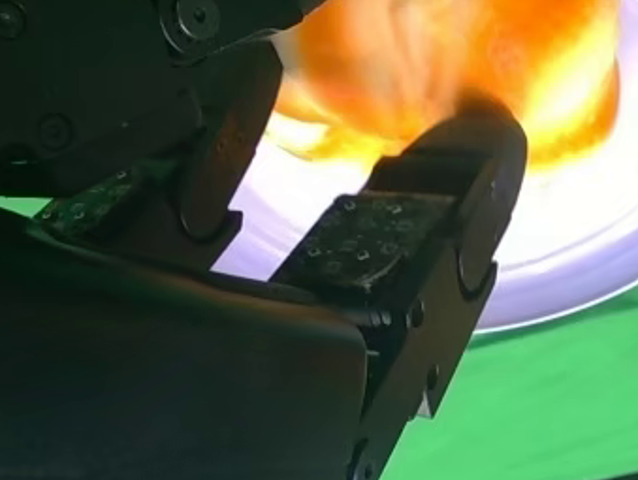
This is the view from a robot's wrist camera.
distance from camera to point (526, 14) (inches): 6.7
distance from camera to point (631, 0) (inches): 7.3
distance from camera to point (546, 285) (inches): 11.0
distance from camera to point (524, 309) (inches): 11.2
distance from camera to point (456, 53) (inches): 6.9
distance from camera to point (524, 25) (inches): 6.7
